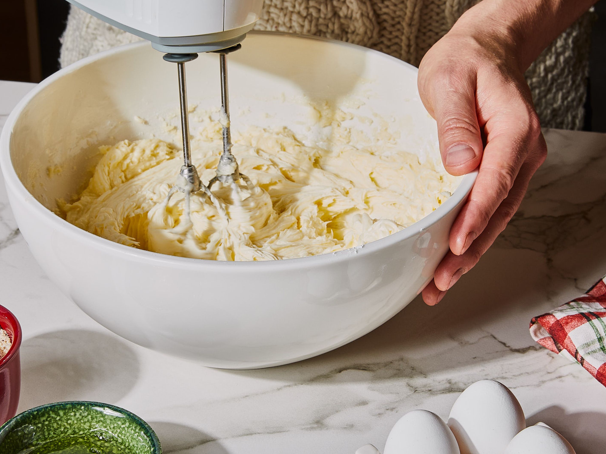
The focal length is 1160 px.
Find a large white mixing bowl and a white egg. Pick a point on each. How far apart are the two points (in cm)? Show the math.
Large white mixing bowl: at (219, 289), depth ~ 67.9 cm
White egg: at (417, 453), depth ~ 66.1 cm
Difference in the image plane ~ 14.7 cm
Depth difference = 67.9 - 66.1 = 1.8 cm
Distance = sqrt(difference in the image plane**2 + depth difference**2) = sqrt(14.7**2 + 1.8**2) = 14.8 cm
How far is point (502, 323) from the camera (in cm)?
83.8
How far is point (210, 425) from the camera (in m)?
0.745
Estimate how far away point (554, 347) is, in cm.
79.5
